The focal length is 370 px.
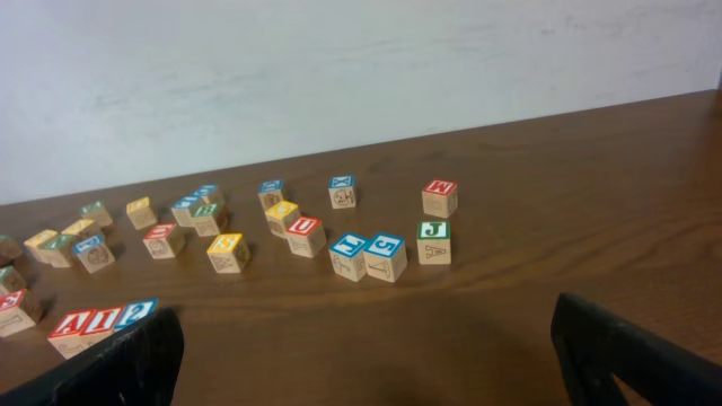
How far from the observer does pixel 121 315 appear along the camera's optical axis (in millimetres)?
319

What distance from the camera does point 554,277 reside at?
1.026ft

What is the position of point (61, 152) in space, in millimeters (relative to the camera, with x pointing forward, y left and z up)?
(622, 509, 84)

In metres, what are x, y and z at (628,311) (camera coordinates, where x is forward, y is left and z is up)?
(0.272, -0.204, -0.083)

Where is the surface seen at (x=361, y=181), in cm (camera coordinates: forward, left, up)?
(51.7, -0.5, 2.9)

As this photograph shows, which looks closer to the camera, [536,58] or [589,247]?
[589,247]

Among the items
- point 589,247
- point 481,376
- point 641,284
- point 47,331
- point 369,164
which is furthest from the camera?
point 369,164

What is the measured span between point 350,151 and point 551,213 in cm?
32.4

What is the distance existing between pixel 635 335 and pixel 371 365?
0.227m

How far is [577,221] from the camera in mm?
370

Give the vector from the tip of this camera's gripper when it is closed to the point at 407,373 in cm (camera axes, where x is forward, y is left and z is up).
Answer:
(16.6, -3.6, -8.9)

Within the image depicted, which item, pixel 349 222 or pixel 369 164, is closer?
pixel 349 222

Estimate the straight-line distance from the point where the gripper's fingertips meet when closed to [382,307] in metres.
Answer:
0.231

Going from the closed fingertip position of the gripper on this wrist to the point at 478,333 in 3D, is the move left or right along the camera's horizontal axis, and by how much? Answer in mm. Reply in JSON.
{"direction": "right", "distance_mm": 93}

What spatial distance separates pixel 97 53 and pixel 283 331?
0.518m

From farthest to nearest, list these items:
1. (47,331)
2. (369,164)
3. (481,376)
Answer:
(369,164), (47,331), (481,376)

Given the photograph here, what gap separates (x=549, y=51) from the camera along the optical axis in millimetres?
562

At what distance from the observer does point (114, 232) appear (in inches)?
20.07

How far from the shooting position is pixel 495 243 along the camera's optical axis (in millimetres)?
363

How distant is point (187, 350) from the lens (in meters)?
0.313

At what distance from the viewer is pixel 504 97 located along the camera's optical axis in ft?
1.950

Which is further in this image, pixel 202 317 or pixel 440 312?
pixel 202 317

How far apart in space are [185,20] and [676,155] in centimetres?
67.6

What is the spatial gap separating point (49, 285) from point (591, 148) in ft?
2.327

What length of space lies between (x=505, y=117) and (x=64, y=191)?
792mm

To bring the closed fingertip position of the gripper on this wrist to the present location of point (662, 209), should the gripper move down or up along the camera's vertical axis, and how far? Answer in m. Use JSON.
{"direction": "up", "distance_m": 0.027}

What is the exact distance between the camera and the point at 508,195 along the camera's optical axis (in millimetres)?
428
